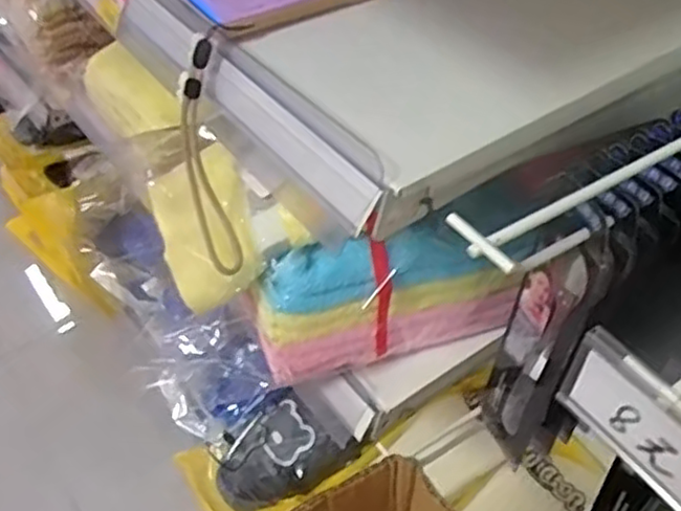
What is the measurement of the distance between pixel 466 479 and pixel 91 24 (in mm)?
679

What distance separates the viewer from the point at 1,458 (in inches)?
52.49

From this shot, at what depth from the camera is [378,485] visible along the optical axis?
442mm

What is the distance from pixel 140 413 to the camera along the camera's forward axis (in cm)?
136.0

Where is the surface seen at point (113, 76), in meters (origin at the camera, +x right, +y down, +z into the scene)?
(-0.217, -0.171, 0.689)

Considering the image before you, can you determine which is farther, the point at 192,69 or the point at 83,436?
the point at 83,436

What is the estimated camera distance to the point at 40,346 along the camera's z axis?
132.1 cm

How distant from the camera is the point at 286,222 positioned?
1.578 ft

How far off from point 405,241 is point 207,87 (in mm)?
167

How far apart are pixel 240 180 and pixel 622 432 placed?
1.011 feet

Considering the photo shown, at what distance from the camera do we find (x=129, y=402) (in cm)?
135.7

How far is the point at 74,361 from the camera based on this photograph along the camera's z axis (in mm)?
1340

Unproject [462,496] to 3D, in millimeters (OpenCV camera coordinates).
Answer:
(144, 285, 849)

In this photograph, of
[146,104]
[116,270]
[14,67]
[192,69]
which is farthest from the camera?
[14,67]

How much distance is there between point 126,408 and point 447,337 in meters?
0.96

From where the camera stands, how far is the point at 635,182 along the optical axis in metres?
0.39

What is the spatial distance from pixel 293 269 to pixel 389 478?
0.479 ft

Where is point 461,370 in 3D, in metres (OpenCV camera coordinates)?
(0.098, 0.093, 0.582)

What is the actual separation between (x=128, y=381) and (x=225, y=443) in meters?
0.49

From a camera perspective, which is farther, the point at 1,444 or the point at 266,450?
the point at 1,444

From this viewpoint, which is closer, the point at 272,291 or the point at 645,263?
the point at 645,263

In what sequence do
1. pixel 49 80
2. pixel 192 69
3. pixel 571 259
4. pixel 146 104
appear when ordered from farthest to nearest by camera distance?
pixel 49 80 → pixel 146 104 → pixel 192 69 → pixel 571 259

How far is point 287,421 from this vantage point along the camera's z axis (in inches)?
35.34
